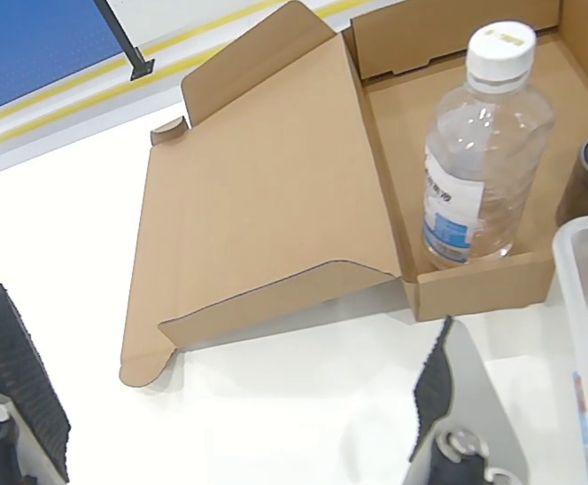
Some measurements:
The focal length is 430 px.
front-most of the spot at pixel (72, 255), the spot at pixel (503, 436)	spot at pixel (503, 436)
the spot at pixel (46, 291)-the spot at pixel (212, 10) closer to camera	spot at pixel (46, 291)
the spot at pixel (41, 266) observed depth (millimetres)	503
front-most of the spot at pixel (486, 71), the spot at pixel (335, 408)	spot at pixel (486, 71)
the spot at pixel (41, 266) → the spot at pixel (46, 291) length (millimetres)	45
